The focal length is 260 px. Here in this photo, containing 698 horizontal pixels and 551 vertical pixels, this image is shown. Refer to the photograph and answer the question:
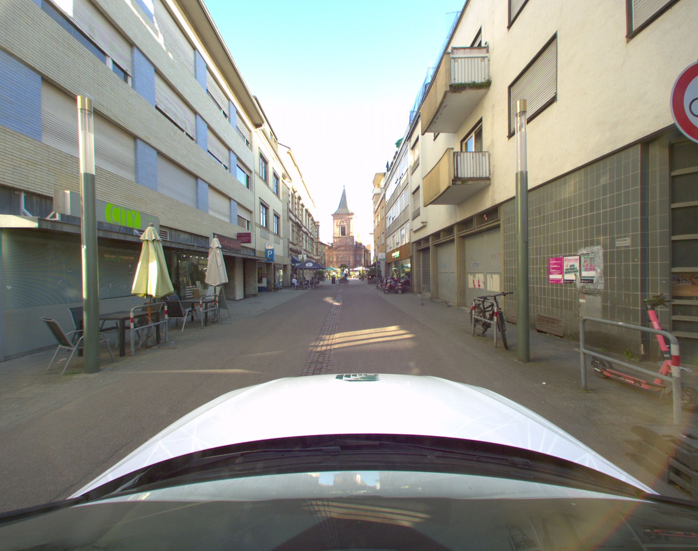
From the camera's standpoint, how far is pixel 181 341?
6327 mm

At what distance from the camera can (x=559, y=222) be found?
5.91m

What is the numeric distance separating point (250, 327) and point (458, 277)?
8841mm

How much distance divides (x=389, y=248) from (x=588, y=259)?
23937mm

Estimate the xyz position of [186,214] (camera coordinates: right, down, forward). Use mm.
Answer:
(-6530, -2413, 10681)

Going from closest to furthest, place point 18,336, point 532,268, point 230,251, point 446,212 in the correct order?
point 18,336 → point 532,268 → point 446,212 → point 230,251

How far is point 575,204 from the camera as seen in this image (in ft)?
18.0

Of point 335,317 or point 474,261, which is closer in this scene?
point 335,317

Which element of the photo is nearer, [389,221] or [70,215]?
[70,215]

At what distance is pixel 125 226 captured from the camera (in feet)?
22.4

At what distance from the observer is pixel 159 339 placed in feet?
20.7

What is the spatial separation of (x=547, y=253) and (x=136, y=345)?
9.86m

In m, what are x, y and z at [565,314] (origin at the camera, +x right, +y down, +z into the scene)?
(4.86, 0.86, 5.79)

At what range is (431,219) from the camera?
14.7 meters

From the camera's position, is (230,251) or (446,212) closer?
(446,212)

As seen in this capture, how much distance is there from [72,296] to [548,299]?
11.3m

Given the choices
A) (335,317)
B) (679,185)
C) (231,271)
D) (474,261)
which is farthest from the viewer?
(231,271)

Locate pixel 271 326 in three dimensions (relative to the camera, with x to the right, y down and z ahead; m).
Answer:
(-2.33, 1.52, 7.98)

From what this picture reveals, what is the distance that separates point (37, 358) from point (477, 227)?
12313mm

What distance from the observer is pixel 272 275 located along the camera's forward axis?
23.5 meters

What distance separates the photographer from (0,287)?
16.6 feet

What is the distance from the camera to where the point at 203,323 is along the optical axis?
778 centimetres

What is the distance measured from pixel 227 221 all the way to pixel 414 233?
11.9 meters
